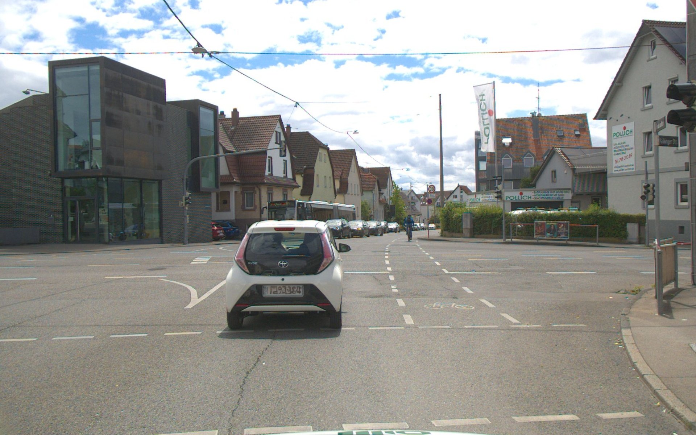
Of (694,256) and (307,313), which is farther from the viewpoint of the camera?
(694,256)

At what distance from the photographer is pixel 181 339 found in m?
7.52

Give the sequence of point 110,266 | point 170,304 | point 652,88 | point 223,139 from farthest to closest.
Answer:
point 223,139 → point 652,88 → point 110,266 → point 170,304

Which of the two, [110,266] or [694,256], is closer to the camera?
[694,256]

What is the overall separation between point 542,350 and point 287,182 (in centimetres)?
5071

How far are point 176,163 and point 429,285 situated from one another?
96.4 ft

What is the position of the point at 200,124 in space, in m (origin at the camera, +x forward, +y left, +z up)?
(41.65, 10.92, 6.06)

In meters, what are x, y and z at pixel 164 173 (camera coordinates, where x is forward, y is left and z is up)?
(36.99, 11.97, 2.46)

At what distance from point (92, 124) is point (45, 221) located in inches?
249

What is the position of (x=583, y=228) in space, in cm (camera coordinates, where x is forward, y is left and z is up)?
(3286, -1293, -77)

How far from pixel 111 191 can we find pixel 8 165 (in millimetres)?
42665

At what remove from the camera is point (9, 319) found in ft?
30.6

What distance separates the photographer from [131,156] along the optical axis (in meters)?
33.7

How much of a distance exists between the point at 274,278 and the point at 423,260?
12.8 meters

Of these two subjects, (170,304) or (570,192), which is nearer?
(170,304)

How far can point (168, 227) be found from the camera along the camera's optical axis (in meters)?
38.2

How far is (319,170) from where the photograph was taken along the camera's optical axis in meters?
68.0

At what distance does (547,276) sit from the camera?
16.3 meters

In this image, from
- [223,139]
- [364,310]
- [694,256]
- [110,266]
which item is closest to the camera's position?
[364,310]

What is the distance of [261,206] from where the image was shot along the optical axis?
2052 inches

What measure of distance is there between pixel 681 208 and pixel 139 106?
3809 cm

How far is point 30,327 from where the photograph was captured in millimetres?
8597

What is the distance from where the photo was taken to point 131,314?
9.56 meters
